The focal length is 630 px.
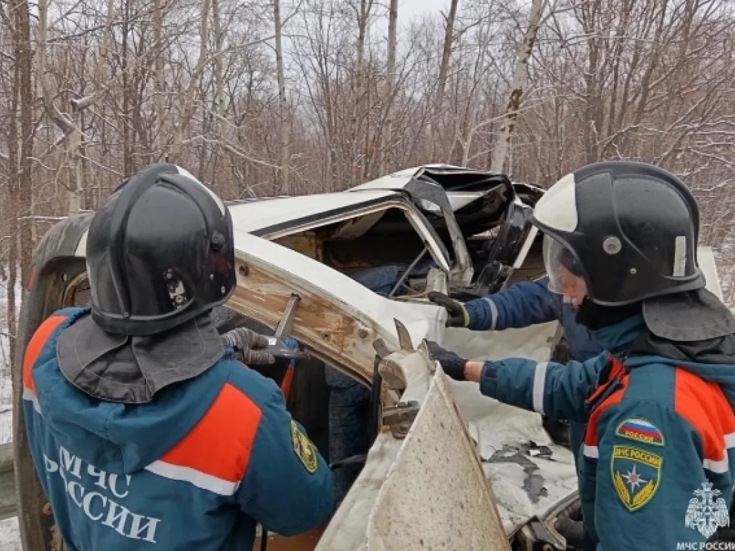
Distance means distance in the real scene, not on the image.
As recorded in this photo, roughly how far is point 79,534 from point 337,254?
9.12 ft

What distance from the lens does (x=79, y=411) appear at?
1252 millimetres

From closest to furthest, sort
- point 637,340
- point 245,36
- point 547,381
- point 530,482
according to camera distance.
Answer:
point 637,340, point 547,381, point 530,482, point 245,36

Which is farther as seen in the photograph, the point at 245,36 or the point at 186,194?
the point at 245,36

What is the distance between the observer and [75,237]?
2.34 m

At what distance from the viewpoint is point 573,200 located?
1715mm

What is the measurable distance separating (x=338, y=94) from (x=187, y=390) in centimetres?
1087

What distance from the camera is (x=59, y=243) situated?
238 centimetres

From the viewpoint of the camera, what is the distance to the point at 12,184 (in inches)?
337

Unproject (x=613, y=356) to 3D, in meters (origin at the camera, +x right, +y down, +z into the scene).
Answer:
(0.68, 0.22, 1.74)

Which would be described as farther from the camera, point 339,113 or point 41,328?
point 339,113

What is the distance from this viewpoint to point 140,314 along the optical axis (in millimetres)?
1341

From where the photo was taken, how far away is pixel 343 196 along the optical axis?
3.03 metres

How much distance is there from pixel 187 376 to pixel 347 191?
232 centimetres

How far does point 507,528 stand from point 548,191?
51.6 inches

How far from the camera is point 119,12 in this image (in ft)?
33.5

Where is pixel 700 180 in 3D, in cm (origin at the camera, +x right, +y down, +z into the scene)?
(660, -188, 1249)

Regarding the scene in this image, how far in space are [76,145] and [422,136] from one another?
23.3 ft

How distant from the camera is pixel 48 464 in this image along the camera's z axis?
5.06ft

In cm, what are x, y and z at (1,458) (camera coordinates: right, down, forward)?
(-151, 75, 259)

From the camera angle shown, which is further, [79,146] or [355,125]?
[355,125]

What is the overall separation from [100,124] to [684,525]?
14454mm

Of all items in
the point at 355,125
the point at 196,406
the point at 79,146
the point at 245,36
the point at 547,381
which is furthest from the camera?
the point at 245,36
